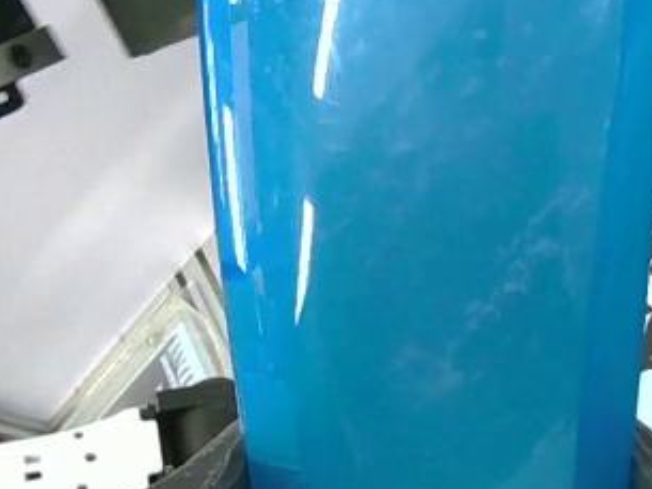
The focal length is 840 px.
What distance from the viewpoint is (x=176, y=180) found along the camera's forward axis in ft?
2.492

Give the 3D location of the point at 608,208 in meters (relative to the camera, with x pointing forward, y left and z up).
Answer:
(0.092, -0.032, 0.004)

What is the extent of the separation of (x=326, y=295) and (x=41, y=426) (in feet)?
2.707

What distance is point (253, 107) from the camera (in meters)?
0.094

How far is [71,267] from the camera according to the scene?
0.774 metres

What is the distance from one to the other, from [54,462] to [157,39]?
33.7cm

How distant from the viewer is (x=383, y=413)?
0.101 m

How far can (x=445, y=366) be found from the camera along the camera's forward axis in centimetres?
9.7

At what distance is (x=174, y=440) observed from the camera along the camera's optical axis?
49.7cm

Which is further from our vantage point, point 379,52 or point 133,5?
point 133,5

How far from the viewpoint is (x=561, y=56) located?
3.42 inches

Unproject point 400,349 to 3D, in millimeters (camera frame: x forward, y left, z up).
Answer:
(98, -9, -12)

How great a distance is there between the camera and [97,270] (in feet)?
2.579

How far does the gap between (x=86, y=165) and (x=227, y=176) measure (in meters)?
0.651

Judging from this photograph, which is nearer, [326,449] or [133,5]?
[326,449]

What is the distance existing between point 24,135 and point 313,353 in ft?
2.095

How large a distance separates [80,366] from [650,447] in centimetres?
79.4

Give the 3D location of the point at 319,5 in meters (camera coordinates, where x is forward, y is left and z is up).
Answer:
(0.088, 0.000, 0.024)

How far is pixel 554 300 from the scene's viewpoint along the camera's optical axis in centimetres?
9.4

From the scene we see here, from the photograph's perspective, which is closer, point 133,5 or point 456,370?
point 456,370
